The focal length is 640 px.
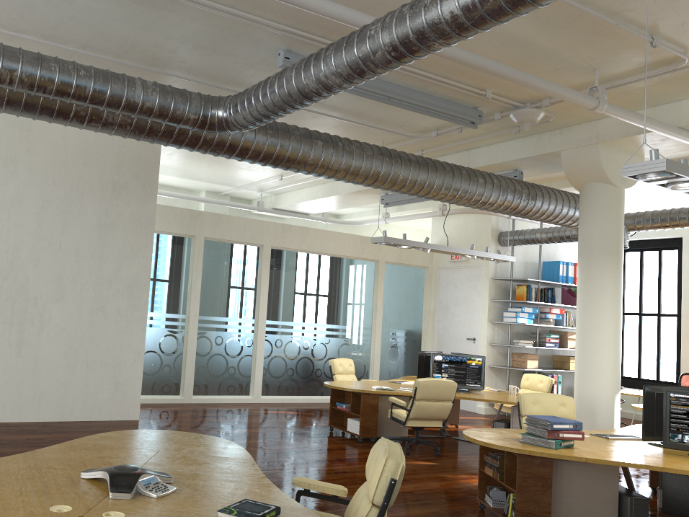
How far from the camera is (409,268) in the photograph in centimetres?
1481

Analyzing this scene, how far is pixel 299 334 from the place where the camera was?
12.9 m

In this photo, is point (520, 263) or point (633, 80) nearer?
point (633, 80)

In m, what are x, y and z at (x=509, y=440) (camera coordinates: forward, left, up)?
(5.94, -1.41, -1.59)

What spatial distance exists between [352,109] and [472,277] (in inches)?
265

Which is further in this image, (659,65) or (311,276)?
(311,276)

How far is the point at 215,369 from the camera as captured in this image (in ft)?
38.2

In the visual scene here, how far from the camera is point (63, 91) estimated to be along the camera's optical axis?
5.02 metres

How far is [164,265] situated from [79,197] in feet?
8.93

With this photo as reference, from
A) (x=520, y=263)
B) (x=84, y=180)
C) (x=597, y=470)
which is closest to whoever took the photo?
(x=597, y=470)

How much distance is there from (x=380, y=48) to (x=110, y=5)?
2.92 metres

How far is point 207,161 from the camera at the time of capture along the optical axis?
11643 millimetres

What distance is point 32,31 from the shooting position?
20.2ft

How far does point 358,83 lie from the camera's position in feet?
15.4

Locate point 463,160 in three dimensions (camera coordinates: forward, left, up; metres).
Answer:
(10.47, -1.80, 1.52)

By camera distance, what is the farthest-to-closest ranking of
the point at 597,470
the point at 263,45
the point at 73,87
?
the point at 263,45 > the point at 597,470 > the point at 73,87

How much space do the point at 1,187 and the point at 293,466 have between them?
523 centimetres

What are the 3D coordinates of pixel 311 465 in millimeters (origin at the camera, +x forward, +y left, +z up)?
(7395, 380, -2376)

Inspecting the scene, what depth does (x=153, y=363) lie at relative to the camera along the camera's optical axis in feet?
35.7

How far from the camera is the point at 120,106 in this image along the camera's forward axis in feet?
17.5

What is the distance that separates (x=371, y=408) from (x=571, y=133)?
4530 mm

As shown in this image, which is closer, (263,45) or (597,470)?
(597,470)

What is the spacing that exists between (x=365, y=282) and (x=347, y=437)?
16.4 feet
